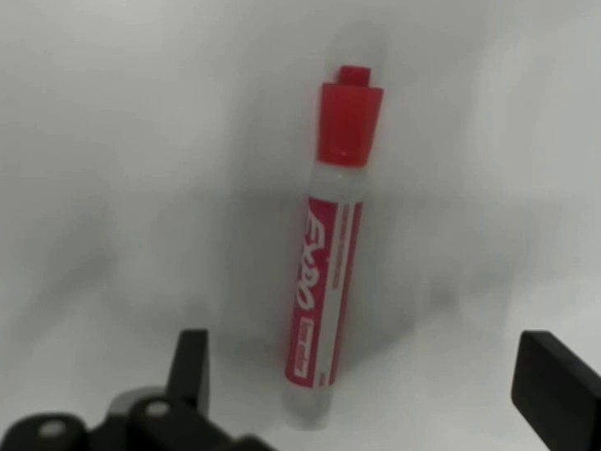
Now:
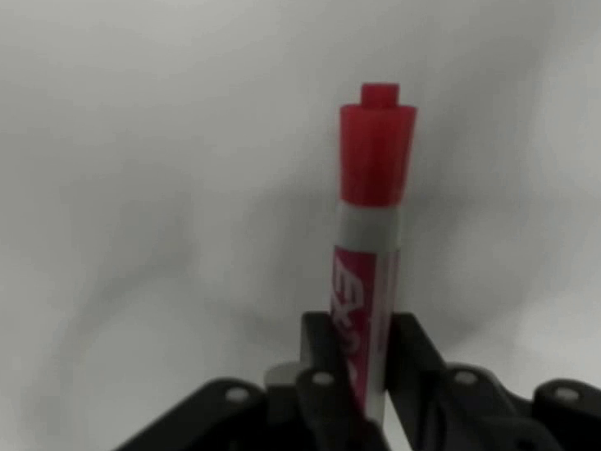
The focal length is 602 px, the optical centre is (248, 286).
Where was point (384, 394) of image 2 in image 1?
moved
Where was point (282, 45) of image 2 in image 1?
out of view
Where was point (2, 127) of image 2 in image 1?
[60, 69]
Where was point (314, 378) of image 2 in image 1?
on the gripper
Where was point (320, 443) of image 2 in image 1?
on the gripper
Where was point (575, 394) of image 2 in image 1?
on the gripper
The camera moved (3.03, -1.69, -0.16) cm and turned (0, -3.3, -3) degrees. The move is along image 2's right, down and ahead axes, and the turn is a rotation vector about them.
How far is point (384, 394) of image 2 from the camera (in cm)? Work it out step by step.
Same point in image 1: it moved, so can't triangulate
Estimated depth ≈ 17.1 cm
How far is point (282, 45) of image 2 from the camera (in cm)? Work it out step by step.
Same point in image 1: out of view, so can't triangulate
Estimated depth ≈ 16.7 cm
